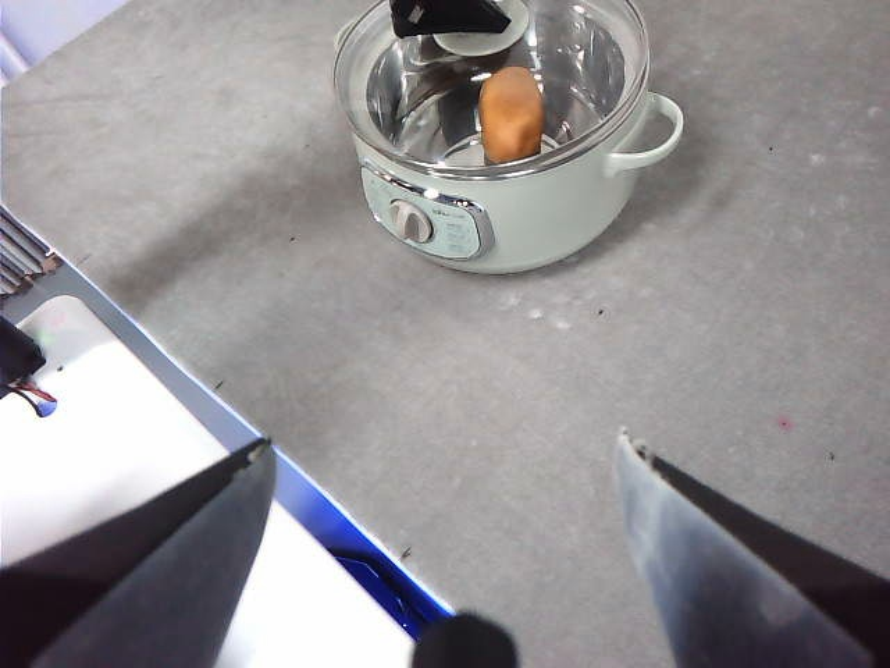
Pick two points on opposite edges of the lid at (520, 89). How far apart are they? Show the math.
True span ≈ 23.5 cm
Endpoints: (337, 89), (643, 89)
Span in the image = 643 - 337 = 306 px
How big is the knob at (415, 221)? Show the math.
True span ≈ 2.9 cm
Endpoints: (394, 221), (430, 221)
Span in the image = 430 - 394 = 36 px
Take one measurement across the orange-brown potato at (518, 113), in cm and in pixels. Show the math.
True span ≈ 5.3 cm
Endpoints: (479, 117), (543, 111)
Span in the image = sqrt((543 - 479)^2 + (117 - 111)^2) = 64 px
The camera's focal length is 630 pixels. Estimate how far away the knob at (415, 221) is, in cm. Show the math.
Depth = focal length * true span / span in the image = 630 * 2.9 / 36 = 50.8 cm
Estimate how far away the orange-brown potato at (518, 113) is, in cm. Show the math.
Depth = focal length * true span / span in the image = 630 * 5.3 / 64 = 52.2 cm
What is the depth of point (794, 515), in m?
0.428
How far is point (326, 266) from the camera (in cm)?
58.0
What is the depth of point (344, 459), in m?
0.486
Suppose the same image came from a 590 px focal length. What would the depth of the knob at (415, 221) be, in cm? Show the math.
Depth = focal length * true span / span in the image = 590 * 2.9 / 36 = 47.5 cm
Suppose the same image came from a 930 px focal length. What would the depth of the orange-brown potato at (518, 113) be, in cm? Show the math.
Depth = focal length * true span / span in the image = 930 * 5.3 / 64 = 77.0 cm
